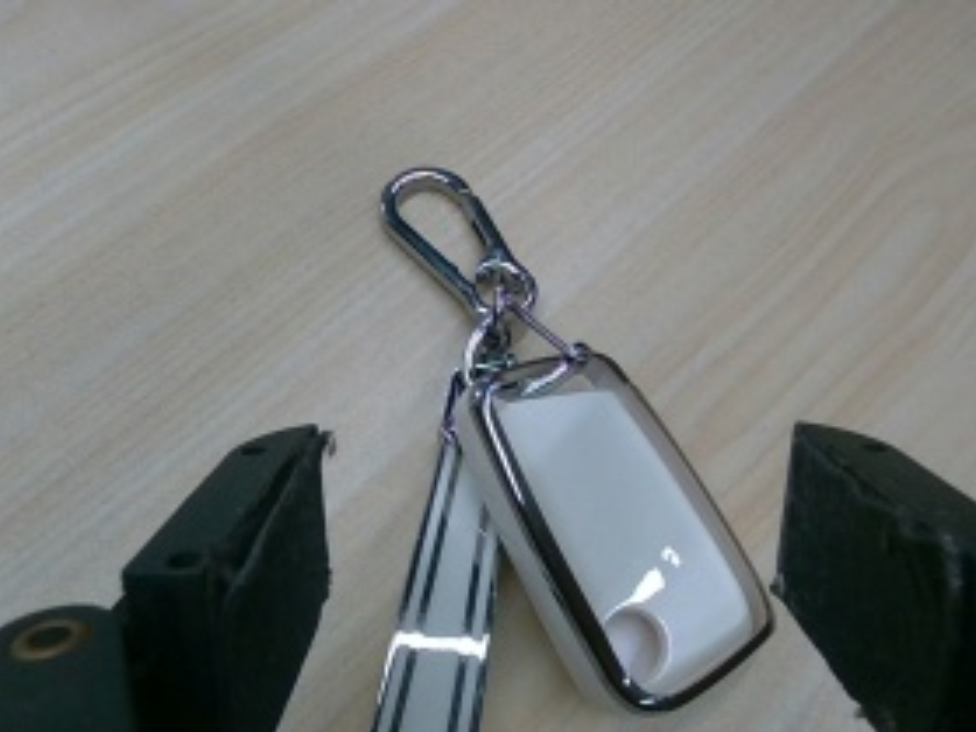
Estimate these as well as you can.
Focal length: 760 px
The depth of the carabiner is 6.7 in.
At its longest, the white key fob located at 638,576 measures roughly 2.6 in.
